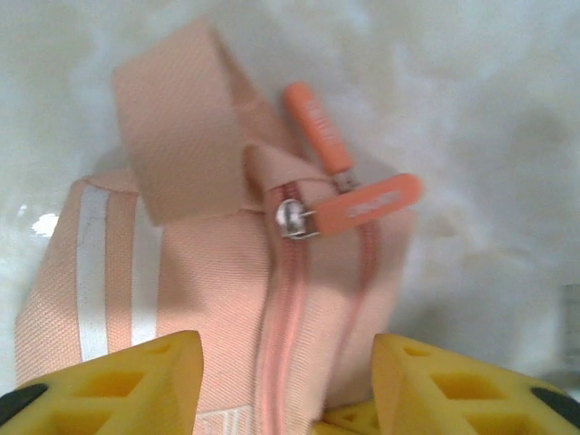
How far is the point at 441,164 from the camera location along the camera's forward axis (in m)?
0.13

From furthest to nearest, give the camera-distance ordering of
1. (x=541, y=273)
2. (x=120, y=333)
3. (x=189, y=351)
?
(x=541, y=273) → (x=120, y=333) → (x=189, y=351)

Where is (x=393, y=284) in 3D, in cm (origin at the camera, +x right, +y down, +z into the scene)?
(4.1, 2.4, 13.4)

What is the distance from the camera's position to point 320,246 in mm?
117

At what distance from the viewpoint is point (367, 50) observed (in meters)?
0.11

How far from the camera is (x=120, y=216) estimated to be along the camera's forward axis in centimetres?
10.8

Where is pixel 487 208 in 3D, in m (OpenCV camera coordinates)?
(0.079, -0.005, 0.137)

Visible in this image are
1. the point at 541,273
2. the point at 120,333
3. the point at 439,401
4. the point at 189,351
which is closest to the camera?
the point at 439,401

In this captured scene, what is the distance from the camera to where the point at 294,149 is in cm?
11.2

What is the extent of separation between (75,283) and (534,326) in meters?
0.19

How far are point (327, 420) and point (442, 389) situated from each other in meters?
0.09

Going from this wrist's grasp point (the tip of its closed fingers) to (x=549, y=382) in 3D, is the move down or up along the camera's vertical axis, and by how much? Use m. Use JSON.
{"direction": "down", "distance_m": 0.051}

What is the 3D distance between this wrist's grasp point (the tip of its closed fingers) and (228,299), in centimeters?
3.6

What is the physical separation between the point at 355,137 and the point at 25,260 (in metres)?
0.11

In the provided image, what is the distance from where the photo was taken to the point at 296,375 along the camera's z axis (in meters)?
0.14

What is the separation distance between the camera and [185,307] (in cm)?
12.0

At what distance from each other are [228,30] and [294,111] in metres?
0.03

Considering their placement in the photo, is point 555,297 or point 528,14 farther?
point 555,297

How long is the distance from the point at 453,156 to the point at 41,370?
0.510 ft

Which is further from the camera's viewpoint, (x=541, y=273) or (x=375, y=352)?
(x=541, y=273)

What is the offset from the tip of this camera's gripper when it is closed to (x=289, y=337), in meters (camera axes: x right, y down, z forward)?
(0.001, 0.008, 0.035)

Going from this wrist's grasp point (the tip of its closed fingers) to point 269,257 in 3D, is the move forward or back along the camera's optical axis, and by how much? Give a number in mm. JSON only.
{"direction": "forward", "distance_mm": 28}

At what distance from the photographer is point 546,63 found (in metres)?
0.12

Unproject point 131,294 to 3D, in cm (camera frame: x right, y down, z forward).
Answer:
(-4.9, 2.4, 11.5)

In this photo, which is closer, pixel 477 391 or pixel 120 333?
pixel 477 391

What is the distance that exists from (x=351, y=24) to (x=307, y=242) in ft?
0.22

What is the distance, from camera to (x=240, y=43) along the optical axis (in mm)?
100
